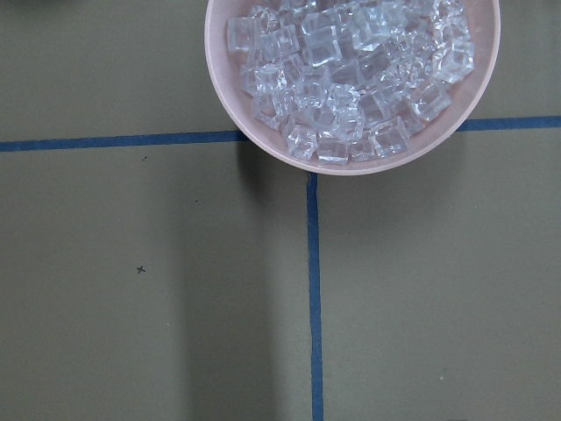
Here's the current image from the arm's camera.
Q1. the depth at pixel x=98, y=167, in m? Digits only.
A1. 0.397

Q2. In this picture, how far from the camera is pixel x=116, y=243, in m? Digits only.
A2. 0.395

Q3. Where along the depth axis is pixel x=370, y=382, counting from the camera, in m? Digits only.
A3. 0.375

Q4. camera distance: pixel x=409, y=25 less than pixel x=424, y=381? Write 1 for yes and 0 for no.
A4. 1

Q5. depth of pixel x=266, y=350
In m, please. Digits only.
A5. 0.383

